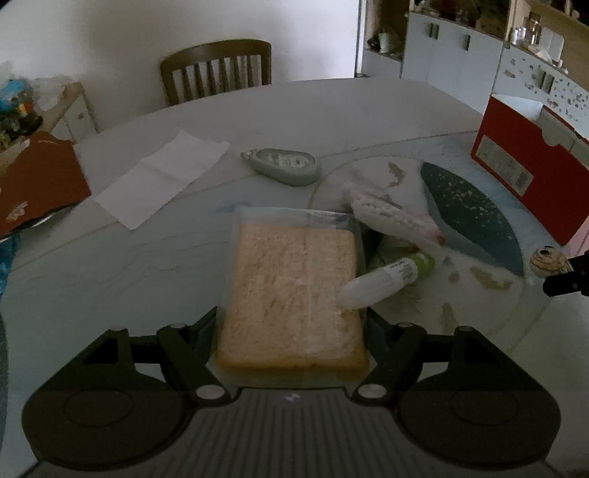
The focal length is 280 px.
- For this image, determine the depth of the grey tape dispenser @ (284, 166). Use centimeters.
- 29.3 cm
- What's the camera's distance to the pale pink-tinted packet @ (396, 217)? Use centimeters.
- 17.8 cm
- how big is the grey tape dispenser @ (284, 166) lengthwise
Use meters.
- 0.085 m
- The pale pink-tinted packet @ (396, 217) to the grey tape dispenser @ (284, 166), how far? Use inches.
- 6.1 in
